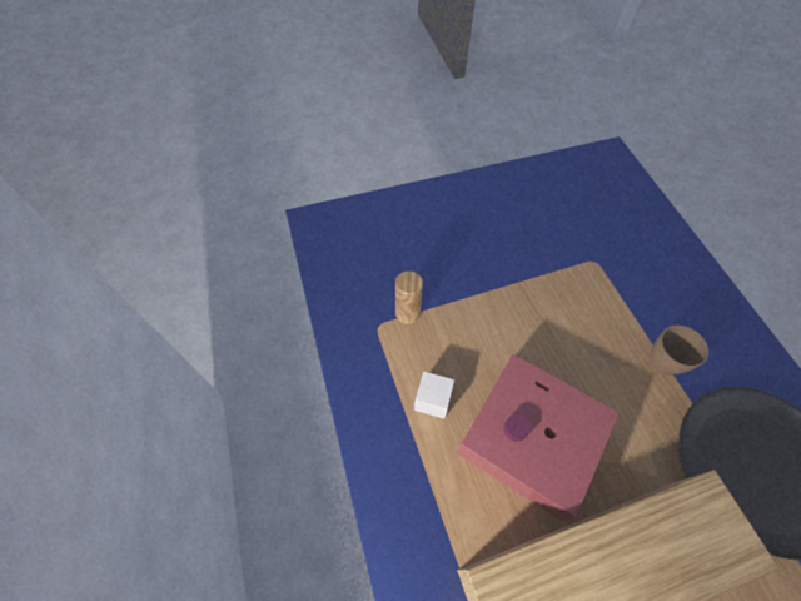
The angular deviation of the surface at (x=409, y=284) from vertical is 89 deg.
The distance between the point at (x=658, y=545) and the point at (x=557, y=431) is 12.7cm.
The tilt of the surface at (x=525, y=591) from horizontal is 0 deg.
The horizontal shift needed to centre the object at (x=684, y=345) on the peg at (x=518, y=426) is 22.6cm.
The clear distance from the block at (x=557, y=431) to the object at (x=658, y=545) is 0.5cm.
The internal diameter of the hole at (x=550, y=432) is 1.3cm.
